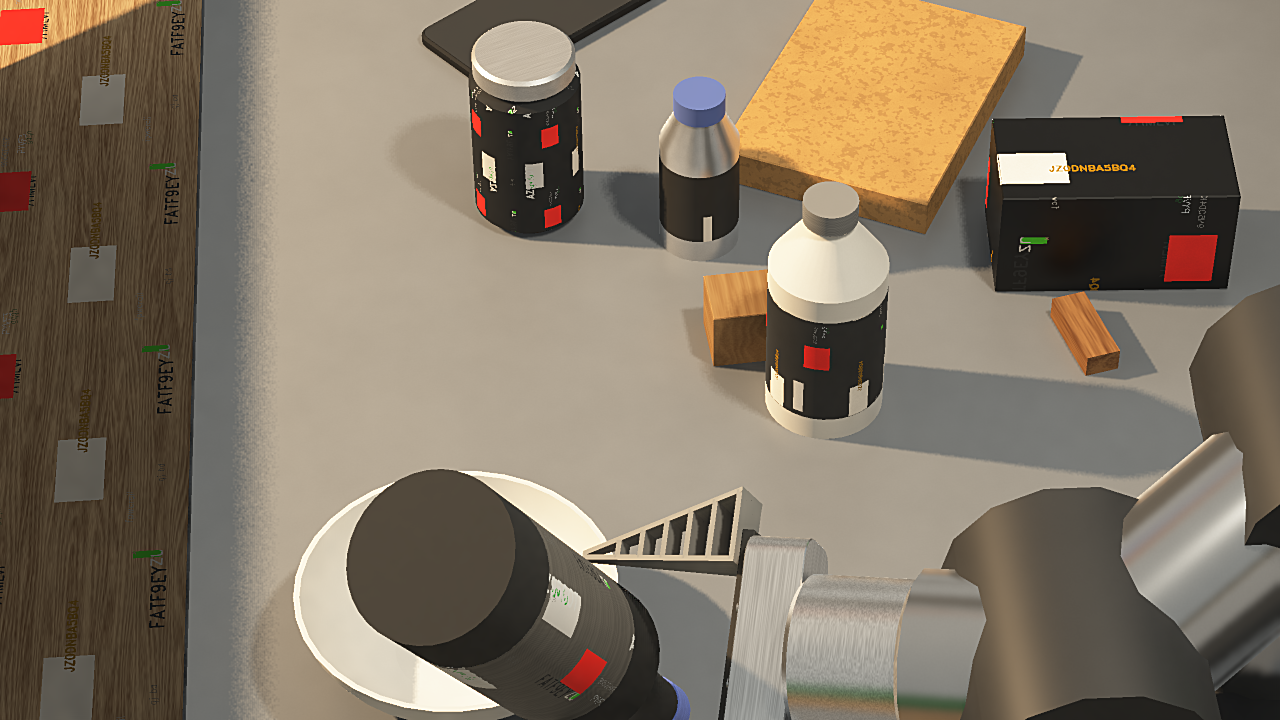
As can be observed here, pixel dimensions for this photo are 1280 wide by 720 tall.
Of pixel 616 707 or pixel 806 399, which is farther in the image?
pixel 806 399

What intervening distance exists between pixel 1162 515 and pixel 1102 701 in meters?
0.103

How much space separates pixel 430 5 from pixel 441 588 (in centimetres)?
82.8

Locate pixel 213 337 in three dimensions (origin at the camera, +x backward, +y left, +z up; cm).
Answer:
(-194.0, 24.5, 1.3)

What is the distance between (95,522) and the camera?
8.739ft

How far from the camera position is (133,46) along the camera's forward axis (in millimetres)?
3097

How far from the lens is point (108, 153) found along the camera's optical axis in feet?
9.804

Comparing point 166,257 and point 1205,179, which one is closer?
point 1205,179

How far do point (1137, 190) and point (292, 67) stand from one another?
54.6cm

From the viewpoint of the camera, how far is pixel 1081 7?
2.152 m

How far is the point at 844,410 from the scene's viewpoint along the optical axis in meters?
1.862

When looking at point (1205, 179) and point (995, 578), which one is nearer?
point (995, 578)

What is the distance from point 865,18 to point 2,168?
1.116 meters

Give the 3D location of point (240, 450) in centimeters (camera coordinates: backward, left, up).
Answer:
(-187.4, 22.1, -5.0)

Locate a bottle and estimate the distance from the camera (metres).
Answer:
(504, 604), 1.395 metres

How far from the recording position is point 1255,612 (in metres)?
1.431

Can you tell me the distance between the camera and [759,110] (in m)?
2.044

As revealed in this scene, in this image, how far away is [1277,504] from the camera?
1.412m
